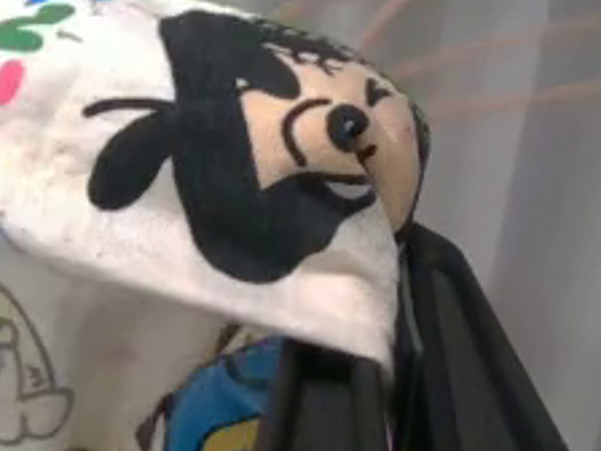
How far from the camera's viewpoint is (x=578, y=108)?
3.576 feet

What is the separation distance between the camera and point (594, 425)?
1197 mm

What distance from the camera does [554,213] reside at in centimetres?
115.2

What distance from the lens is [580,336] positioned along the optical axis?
1.176 m

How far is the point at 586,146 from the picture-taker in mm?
1104

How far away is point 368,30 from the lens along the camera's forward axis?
3.765 feet

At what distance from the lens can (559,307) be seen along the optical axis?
1179 mm

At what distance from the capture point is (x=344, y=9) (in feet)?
3.817
